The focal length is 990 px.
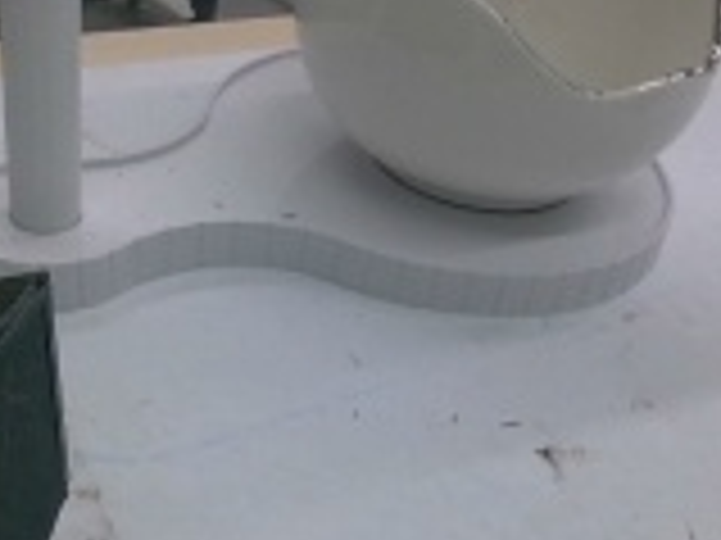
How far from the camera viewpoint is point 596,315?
1.014 feet

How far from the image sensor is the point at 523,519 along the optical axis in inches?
9.12

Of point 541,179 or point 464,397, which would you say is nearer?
point 464,397

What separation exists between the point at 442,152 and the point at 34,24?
0.118 meters

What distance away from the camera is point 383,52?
278 mm

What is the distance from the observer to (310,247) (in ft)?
0.973

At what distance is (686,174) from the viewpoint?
15.82 inches

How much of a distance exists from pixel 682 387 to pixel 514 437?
0.062 meters

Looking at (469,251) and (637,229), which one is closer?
(469,251)

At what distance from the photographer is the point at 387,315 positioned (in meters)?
0.291

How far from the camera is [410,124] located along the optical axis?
28.9cm

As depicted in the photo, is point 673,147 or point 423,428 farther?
point 673,147

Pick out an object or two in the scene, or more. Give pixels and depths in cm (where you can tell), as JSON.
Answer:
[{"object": "bowl", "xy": [528, 20]}, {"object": "post", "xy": [38, 2], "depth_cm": 24.0}]

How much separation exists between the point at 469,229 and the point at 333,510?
0.389 ft

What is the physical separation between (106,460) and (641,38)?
0.749 feet

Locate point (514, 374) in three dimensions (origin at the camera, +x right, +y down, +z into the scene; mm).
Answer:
(43, 30, 278)

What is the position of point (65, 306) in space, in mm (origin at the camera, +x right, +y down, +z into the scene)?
(-81, 10, 267)

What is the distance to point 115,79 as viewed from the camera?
1.240ft
